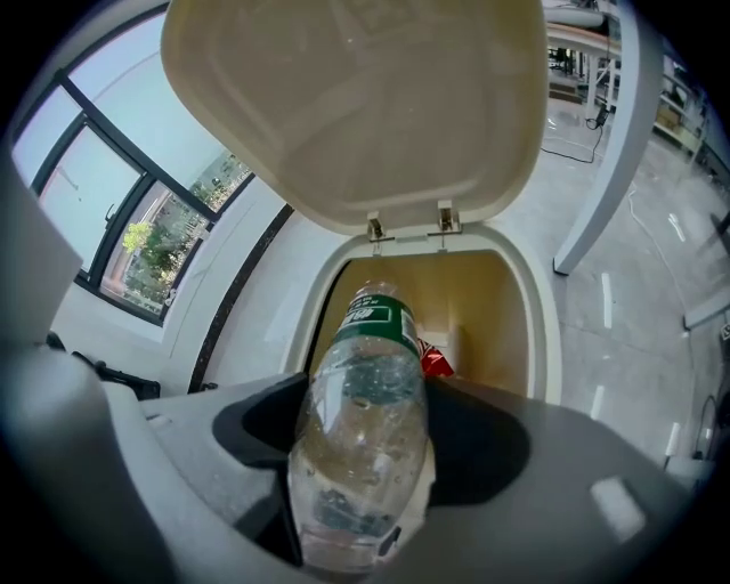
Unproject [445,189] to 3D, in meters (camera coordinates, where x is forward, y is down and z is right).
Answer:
(0.115, -0.079, 0.061)

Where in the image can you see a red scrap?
(435, 361)

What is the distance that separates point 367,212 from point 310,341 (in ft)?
0.451

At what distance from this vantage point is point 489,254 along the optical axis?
12.6cm

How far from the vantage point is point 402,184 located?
0.122 meters

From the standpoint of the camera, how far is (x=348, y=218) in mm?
167

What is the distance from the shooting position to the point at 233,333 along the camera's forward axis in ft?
3.217

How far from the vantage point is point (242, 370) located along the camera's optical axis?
84.9 centimetres

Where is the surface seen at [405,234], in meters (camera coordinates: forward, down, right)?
(0.157, -0.055, 0.037)

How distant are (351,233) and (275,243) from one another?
4.169ft

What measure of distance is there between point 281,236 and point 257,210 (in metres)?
0.269

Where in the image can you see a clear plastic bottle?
(362, 434)

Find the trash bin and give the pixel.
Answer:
(542, 331)

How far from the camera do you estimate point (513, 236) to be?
4.28 inches

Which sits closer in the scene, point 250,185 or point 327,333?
point 327,333

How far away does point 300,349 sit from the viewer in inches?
6.16

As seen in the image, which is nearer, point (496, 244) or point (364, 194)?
point (496, 244)

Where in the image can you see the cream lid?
(353,103)

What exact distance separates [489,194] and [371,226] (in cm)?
10.6

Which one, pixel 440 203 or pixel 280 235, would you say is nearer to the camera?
pixel 440 203

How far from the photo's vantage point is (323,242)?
3.270ft
